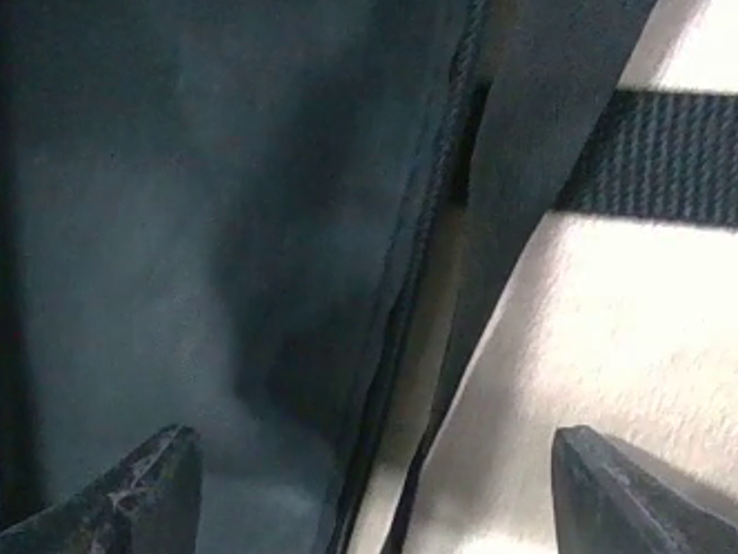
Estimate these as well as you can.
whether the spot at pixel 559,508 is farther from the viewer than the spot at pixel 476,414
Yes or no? No
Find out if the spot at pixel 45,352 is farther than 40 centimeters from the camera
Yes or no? No
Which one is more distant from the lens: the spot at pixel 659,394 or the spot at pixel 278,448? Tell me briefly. The spot at pixel 278,448, by depth.
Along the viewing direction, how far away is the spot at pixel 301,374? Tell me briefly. About 16.7 centimeters.
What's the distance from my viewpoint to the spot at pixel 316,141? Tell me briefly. Depth: 15.8 centimeters.
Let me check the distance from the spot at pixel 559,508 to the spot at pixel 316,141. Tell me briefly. It's about 6.9 centimeters.
